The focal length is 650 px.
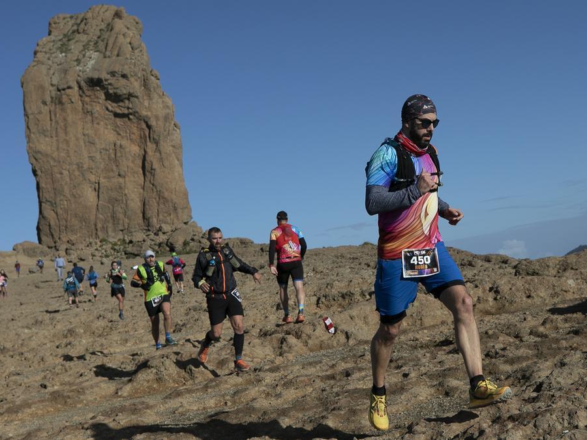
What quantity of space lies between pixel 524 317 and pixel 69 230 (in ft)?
146

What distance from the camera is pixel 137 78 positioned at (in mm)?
49389

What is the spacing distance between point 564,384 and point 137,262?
35.6 metres

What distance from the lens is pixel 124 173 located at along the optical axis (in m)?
48.6

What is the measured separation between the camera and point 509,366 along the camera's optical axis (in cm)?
590

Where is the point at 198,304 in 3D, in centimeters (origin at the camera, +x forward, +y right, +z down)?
(1558, -229, 203)

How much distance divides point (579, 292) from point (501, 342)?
3.48m

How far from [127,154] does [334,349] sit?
1690 inches

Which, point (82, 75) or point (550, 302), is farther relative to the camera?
point (82, 75)

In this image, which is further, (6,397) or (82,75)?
(82,75)

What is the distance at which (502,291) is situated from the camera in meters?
9.81

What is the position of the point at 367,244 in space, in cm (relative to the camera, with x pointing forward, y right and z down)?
(2915, 330, 111)

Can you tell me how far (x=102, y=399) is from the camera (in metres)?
8.15

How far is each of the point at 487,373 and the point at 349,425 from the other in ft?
5.25

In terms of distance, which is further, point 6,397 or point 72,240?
point 72,240

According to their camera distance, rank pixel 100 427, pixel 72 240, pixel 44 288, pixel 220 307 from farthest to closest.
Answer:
pixel 72 240, pixel 44 288, pixel 220 307, pixel 100 427

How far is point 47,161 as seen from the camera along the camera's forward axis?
4831 centimetres

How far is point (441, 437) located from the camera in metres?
4.00

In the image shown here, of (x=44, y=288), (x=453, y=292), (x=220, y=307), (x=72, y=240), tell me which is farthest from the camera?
(x=72, y=240)

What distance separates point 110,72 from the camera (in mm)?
48078

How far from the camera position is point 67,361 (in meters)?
11.6

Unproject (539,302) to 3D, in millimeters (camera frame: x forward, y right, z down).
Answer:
(9577, 3572, 1197)

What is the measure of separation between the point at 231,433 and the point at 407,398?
145 cm
